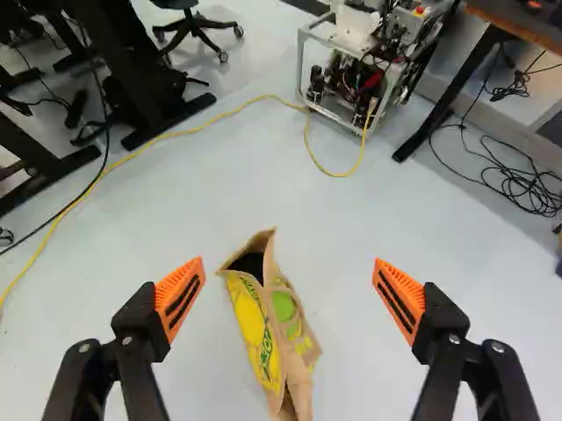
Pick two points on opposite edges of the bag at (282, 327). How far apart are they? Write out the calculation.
Real span ≈ 21.0 cm
Opposite edges: (245, 342), (304, 319)
Apparent span = √((304 − 245)² + (342 − 319)²) = 63 px
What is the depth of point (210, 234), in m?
0.909
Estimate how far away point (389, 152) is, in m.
1.124
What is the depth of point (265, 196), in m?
0.994
